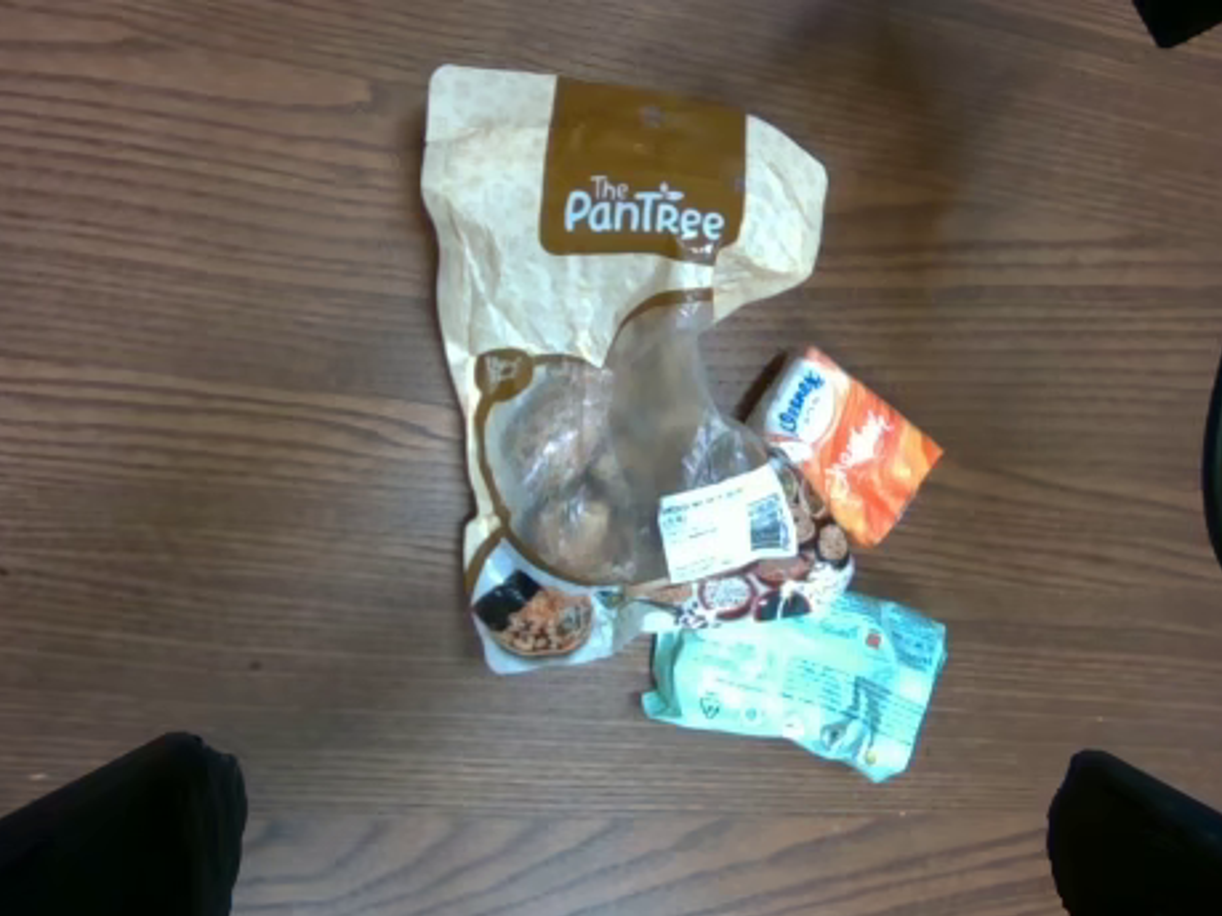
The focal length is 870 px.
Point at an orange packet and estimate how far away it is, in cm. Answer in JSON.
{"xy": [861, 454], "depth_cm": 35.0}
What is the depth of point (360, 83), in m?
0.330
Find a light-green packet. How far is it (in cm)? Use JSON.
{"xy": [821, 680], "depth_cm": 34.4}
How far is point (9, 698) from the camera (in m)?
0.300
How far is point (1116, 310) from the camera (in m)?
0.417
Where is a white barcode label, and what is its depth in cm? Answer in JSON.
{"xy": [725, 523], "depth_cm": 30.8}
